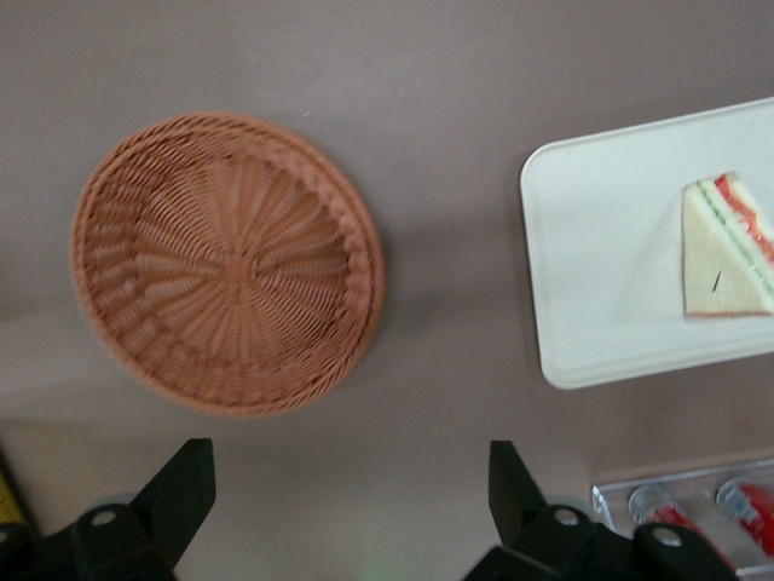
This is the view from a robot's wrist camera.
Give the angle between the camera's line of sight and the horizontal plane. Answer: 73°
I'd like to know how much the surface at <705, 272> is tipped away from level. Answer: 67°
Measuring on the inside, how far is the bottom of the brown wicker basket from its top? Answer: 49 millimetres
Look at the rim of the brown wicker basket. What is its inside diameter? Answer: 274 millimetres
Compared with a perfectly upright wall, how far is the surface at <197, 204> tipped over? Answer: 87°
